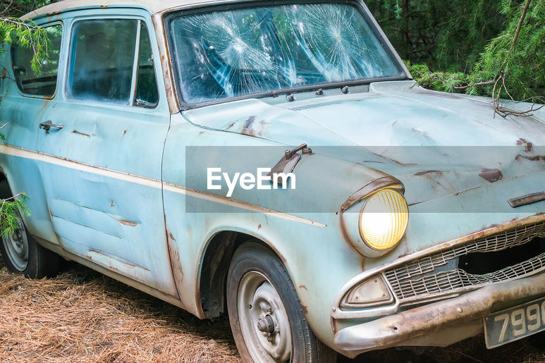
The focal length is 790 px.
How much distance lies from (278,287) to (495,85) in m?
1.68

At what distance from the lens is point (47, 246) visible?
213 inches

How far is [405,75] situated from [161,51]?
1475mm

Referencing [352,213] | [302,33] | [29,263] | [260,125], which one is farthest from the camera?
[29,263]

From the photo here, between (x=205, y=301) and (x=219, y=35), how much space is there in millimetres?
1452

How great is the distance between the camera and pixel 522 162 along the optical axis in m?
3.45

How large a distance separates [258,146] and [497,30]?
3597 millimetres

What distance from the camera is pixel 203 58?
427 centimetres

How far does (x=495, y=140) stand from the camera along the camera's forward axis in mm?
3588

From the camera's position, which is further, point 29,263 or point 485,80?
point 29,263

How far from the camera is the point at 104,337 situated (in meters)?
4.53

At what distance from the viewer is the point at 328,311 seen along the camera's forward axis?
10.1 feet

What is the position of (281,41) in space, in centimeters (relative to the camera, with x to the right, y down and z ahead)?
(5, -78, 443)

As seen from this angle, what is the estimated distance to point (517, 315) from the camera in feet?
10.7

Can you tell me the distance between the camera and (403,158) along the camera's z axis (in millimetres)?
3445

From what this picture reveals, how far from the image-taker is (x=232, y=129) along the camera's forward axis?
3.82 metres

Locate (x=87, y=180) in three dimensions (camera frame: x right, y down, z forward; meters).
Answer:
(-1.05, 0.00, 4.59)

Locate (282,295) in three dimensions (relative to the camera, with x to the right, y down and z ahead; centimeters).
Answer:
(4, 49, 339)

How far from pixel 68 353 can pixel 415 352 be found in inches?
74.0

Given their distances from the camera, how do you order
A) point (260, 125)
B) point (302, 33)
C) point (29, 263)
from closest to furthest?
point (260, 125)
point (302, 33)
point (29, 263)

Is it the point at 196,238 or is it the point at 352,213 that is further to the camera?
the point at 196,238

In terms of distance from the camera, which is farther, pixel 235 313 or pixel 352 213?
pixel 235 313

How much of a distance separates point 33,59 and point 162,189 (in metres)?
1.64
